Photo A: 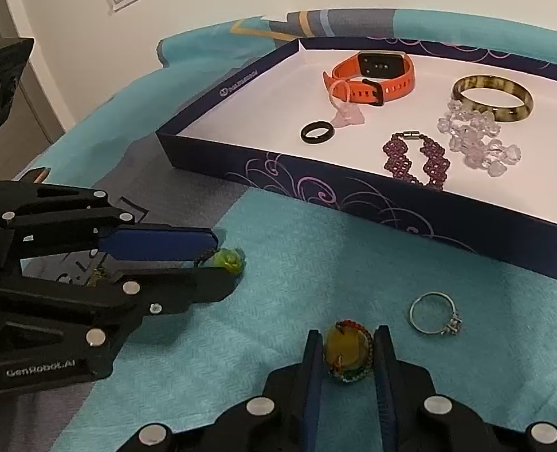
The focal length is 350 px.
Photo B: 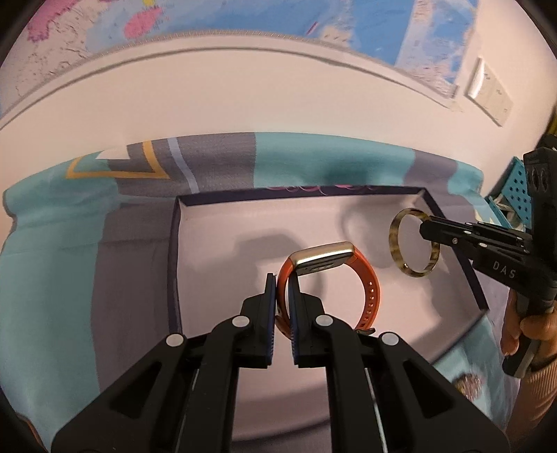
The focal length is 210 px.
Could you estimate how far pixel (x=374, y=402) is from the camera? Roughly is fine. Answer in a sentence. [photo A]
Looking through the camera, pixel (x=374, y=402) is about 11 centimetres away.
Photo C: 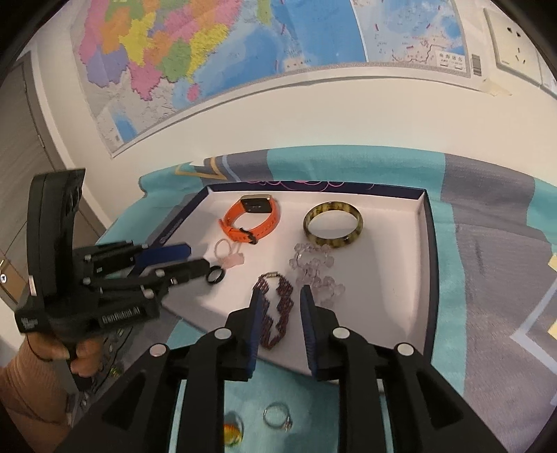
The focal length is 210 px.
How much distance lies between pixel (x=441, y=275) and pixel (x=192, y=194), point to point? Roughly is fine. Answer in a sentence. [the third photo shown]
The distance separating pixel (x=441, y=275) and pixel (x=192, y=194) is roughly 40 centimetres.
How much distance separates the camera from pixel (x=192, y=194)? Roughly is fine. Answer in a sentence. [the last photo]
Seen from the camera, pixel (x=192, y=194) lies at a depth of 37 centimetres.
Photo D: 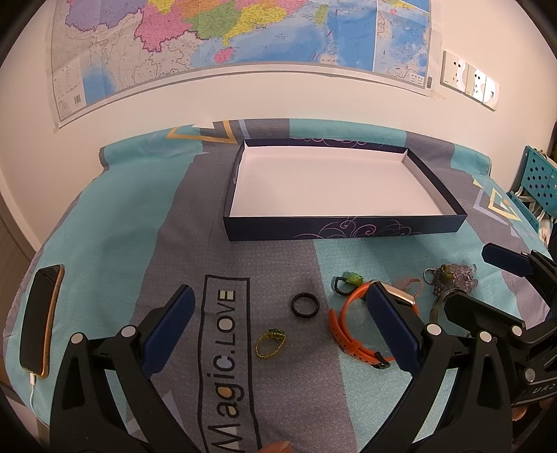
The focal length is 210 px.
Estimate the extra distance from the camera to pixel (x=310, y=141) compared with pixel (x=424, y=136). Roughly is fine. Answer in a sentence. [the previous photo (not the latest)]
Pixel (x=310, y=141) is farther from the camera than pixel (x=424, y=136) by 8 centimetres.
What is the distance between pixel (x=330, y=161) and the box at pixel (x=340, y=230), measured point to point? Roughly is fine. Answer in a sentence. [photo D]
The actual distance between pixel (x=330, y=161) and the box at pixel (x=340, y=230) is close to 16 centimetres.
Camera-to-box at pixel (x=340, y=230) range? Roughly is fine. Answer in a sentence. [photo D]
Seen from the camera, the box at pixel (x=340, y=230) lies at a depth of 20 centimetres.
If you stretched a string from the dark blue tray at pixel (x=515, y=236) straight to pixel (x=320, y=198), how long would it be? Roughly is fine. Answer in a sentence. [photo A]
In the real scene, the dark blue tray at pixel (x=515, y=236) and pixel (x=320, y=198) are separated by 10 centimetres, point to point.
